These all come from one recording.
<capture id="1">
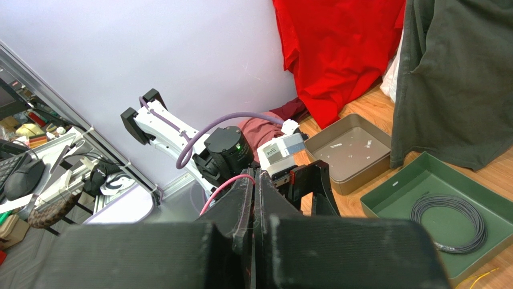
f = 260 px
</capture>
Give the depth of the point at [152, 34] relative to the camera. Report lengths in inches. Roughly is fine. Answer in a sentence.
The point at [152, 34] lies at roughly 28in from the camera.
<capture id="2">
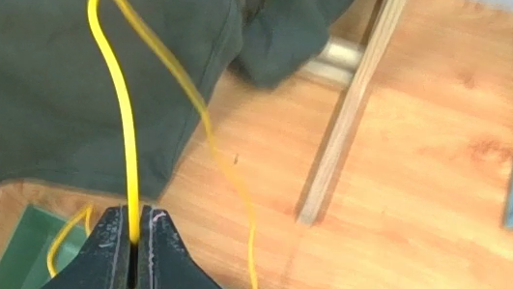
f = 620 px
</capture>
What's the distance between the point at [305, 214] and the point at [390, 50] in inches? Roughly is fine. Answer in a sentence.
The 3D distance between the point at [305, 214] and the point at [390, 50] comes to 7in.
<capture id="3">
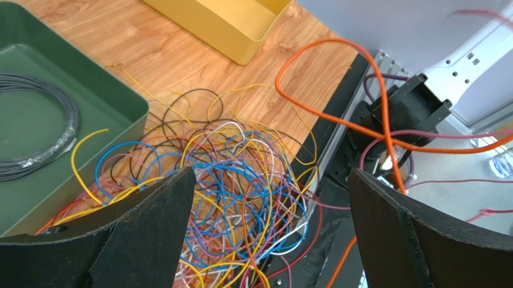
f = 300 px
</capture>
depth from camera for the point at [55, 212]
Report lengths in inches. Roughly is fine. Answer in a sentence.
Seen from the camera, the point at [55, 212] lies at a depth of 11in.
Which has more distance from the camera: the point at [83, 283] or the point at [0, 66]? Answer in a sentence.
Between the point at [83, 283] and the point at [0, 66], the one that lies farther from the camera is the point at [0, 66].
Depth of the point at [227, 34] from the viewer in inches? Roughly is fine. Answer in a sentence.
Relative to the camera, the point at [227, 34] sits at a depth of 18in.
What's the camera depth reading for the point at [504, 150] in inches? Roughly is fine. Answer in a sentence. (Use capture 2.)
The range from the camera to the point at [504, 150] is 22in.
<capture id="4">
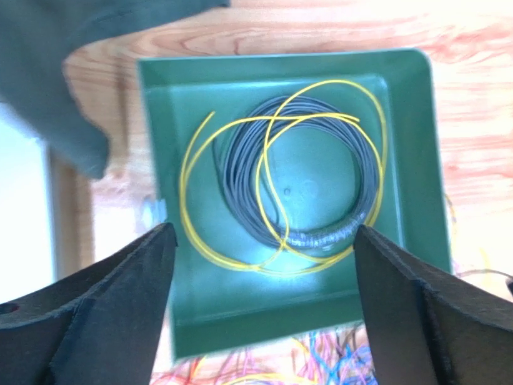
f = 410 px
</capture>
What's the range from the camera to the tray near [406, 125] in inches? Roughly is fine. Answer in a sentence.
The tray near [406, 125] sits 12in from the camera.
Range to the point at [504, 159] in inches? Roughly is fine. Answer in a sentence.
In camera coordinates, the point at [504, 159] has a depth of 14in.
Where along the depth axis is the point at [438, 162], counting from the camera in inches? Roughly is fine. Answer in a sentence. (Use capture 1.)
The photo places the point at [438, 162] at a depth of 22in.
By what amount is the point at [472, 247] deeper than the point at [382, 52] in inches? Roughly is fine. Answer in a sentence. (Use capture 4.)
The camera's distance to the point at [472, 247] is greater than its distance to the point at [382, 52] by 3in.
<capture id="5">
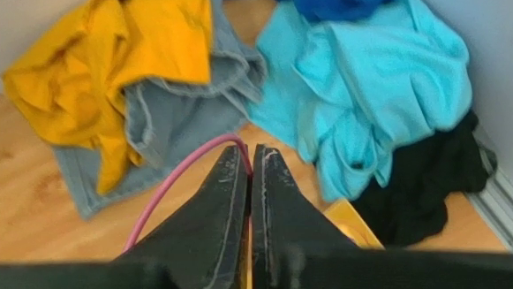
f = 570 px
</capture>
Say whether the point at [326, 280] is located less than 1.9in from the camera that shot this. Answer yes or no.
Yes.
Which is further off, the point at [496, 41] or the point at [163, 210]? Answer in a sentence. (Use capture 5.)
Checking the point at [496, 41] against the point at [163, 210], the farther from the camera turns out to be the point at [163, 210].
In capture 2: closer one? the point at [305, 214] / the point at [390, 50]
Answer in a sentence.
Of the point at [305, 214] and the point at [390, 50], the lower depth value goes to the point at [305, 214].
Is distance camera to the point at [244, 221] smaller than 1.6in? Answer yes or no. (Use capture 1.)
No.
